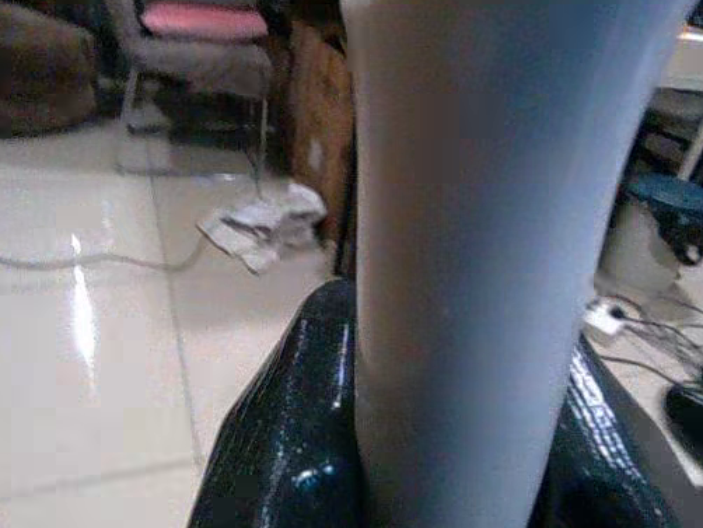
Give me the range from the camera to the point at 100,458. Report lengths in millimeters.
894mm.
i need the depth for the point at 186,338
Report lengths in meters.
1.127m.
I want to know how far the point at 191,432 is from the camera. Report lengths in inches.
37.6in.
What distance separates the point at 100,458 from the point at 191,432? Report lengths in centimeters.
13.8cm.
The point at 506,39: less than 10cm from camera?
Yes.
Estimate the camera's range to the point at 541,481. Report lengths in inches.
2.4in.
